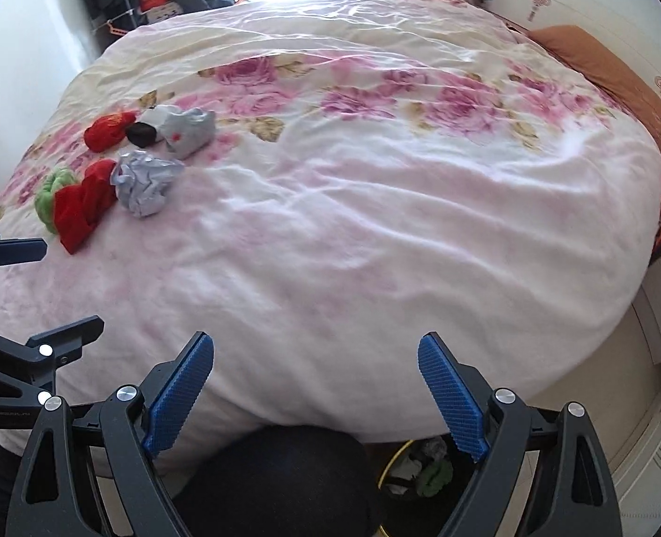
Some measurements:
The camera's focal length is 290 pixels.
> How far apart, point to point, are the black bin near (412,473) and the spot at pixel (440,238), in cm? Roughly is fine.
I get 55cm.
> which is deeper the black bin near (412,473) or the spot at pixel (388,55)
The black bin near (412,473) is deeper.
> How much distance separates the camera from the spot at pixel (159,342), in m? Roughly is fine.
Estimated at 0.18m.
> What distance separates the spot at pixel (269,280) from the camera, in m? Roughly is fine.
0.20m, roughly.
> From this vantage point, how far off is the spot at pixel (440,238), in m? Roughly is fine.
About 0.21m.
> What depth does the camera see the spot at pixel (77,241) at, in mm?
Looks like 214mm.
